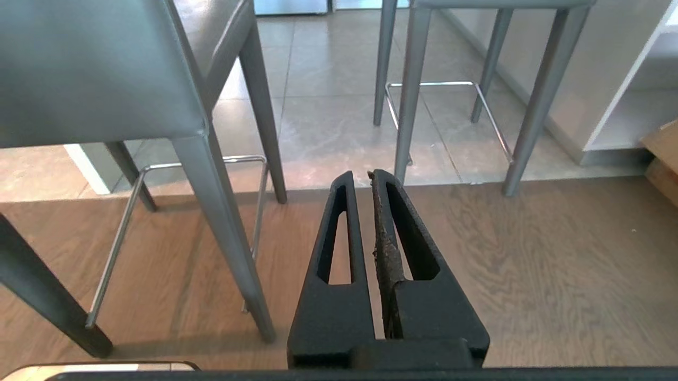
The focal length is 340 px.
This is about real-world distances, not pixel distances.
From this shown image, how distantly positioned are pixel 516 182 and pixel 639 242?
0.335m

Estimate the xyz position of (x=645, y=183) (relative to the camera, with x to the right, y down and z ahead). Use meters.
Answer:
(0.941, -0.027, 1.045)

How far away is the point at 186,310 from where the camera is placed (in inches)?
29.95

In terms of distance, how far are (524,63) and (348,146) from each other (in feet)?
2.492

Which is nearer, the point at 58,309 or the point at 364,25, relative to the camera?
the point at 58,309

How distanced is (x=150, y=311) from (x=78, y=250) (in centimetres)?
30.3

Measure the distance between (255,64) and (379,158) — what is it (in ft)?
1.861

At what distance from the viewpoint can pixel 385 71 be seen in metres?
1.139

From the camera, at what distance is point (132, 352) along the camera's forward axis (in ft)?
2.282

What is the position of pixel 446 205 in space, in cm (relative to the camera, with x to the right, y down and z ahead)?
(30.3, 3.8, 98.5)

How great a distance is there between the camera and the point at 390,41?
3.523ft

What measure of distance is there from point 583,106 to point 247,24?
0.964 metres

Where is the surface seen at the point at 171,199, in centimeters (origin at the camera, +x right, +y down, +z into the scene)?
(-50.4, 2.1, 100.7)

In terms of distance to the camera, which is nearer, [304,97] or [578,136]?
[578,136]

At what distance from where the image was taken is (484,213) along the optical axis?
0.959 m

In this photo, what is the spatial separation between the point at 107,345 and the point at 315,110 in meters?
1.007

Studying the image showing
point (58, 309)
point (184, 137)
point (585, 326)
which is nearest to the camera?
point (184, 137)

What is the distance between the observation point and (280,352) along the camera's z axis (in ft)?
2.292

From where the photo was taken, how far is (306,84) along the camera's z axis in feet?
5.027

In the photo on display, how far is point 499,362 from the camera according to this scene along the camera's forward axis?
694mm

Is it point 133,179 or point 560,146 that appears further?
point 560,146

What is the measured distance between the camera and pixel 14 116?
12.63 inches

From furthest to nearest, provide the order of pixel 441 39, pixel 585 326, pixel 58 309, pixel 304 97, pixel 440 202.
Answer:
pixel 441 39, pixel 304 97, pixel 440 202, pixel 585 326, pixel 58 309
